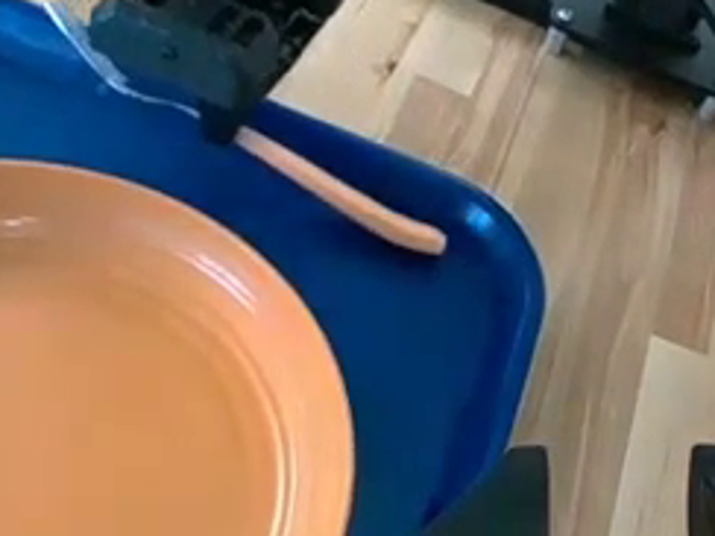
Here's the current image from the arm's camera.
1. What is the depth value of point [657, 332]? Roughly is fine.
47 centimeters
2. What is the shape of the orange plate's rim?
Round, curved rim
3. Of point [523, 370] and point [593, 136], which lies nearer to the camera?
point [523, 370]
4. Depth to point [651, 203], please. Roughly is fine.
53 centimeters
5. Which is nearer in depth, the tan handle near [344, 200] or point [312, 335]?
point [312, 335]
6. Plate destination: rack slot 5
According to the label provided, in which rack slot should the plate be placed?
Slot 5
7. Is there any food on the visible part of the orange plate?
No, none is visible.
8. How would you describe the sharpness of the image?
The image is somewhat soft and blurry, with little fine detail.
